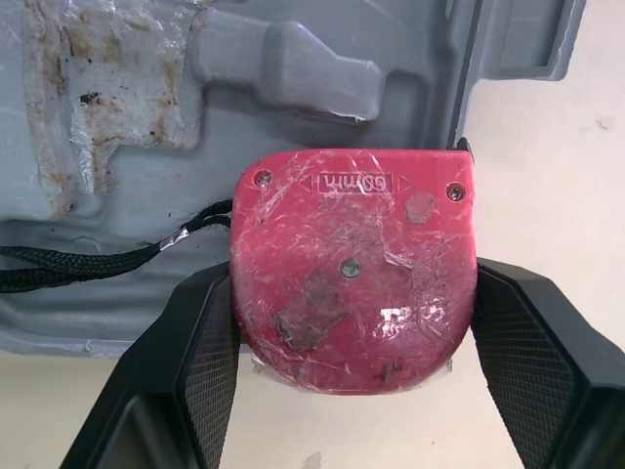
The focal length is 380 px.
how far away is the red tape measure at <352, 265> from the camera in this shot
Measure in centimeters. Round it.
9 centimeters.

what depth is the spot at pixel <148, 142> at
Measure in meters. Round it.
0.09 meters.

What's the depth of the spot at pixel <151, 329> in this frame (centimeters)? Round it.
7 centimeters.

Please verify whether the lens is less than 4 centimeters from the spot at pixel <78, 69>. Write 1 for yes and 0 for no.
0

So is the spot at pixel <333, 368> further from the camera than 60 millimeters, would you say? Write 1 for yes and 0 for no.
1

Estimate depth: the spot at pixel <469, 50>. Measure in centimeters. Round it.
10 centimeters.

